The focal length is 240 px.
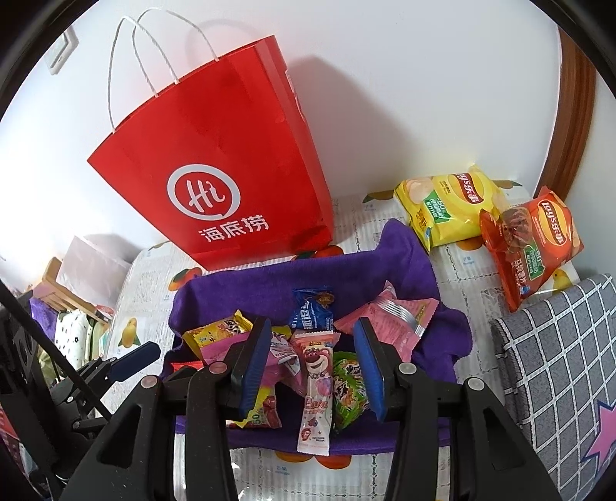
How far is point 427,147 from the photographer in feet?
1.00

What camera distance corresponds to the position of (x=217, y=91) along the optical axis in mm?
135

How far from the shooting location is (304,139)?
0.23 m

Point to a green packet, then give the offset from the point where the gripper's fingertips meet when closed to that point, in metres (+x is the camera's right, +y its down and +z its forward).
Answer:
(348, 389), offset (0.029, 0.069, 0.047)

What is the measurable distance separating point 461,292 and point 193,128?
1.076 feet

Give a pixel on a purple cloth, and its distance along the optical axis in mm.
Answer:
(404,262), 253 mm

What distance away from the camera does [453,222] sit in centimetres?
25.6

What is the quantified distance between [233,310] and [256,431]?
6.55 inches

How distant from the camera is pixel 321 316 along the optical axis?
0.25m

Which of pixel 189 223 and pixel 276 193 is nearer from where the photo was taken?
pixel 276 193

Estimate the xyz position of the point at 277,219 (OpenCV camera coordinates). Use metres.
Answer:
(-0.041, -0.050, 0.270)

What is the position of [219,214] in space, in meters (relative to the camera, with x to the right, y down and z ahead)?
(-0.107, -0.056, 0.255)

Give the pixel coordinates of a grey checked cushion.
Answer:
(558, 347)

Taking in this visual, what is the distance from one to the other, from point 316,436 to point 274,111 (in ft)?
0.87

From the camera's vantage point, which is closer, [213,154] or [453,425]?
[453,425]

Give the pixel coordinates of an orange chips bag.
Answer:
(535, 239)

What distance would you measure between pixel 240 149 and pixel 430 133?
0.28m

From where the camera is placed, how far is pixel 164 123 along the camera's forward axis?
14.7 cm

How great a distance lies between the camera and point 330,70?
0.726 feet

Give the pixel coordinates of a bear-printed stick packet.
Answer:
(317, 385)

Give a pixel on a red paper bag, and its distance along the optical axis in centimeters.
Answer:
(215,174), 20.5 centimeters

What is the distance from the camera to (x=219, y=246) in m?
0.31

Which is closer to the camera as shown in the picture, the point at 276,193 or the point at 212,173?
the point at 212,173
